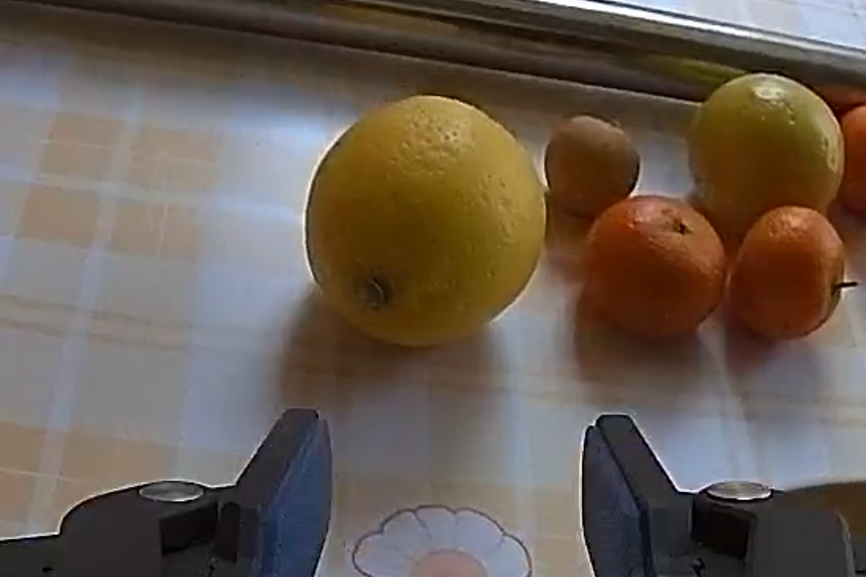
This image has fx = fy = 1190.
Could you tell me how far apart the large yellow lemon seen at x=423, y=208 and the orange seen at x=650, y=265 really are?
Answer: ~6.8cm
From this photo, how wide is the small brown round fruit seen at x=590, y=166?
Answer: ~2.7cm
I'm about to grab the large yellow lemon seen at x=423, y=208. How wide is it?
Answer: ~5.7cm
